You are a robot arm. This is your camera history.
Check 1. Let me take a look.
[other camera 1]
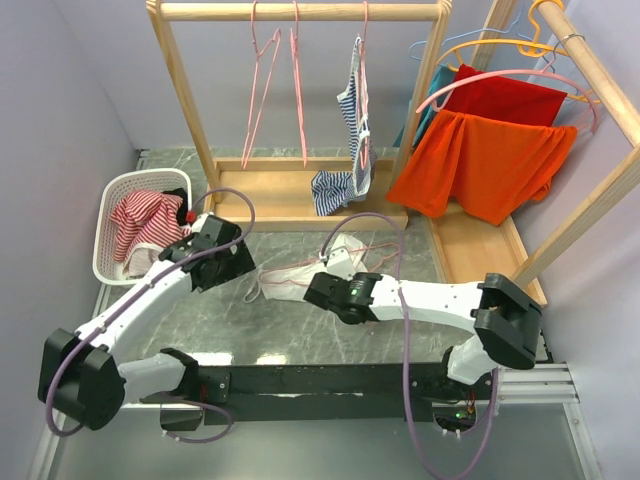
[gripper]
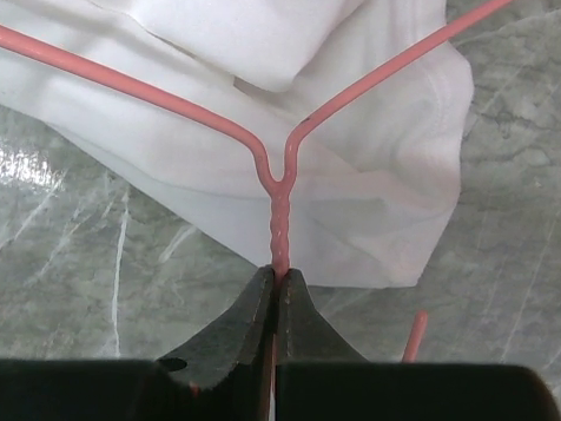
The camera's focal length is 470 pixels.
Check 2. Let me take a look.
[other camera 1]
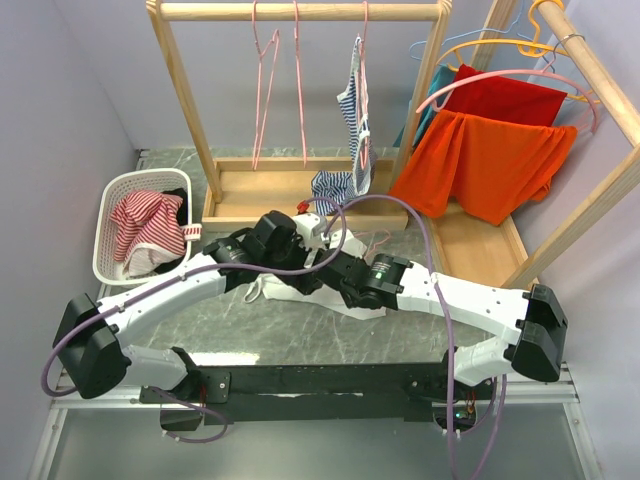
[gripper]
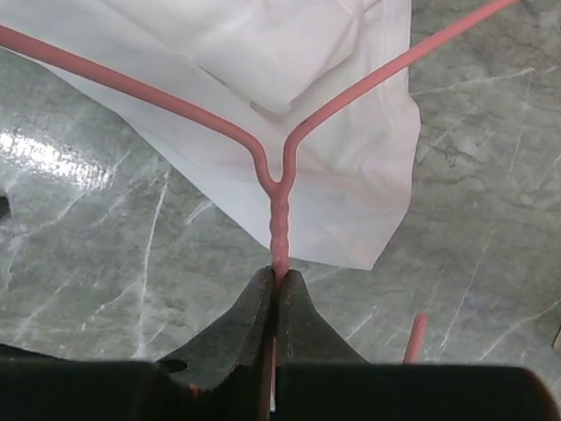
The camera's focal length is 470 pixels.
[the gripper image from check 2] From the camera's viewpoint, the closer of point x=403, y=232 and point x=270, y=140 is point x=270, y=140.
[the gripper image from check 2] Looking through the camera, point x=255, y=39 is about 21.8 centimetres away.
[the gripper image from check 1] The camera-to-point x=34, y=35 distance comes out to 14.1 centimetres.
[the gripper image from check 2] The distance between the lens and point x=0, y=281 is 25.8 centimetres.
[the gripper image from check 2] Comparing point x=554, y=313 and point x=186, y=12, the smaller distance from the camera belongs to point x=186, y=12.
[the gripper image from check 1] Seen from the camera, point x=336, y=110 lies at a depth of 18.0 centimetres.
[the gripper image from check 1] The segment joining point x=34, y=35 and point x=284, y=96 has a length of 8.6 centimetres.
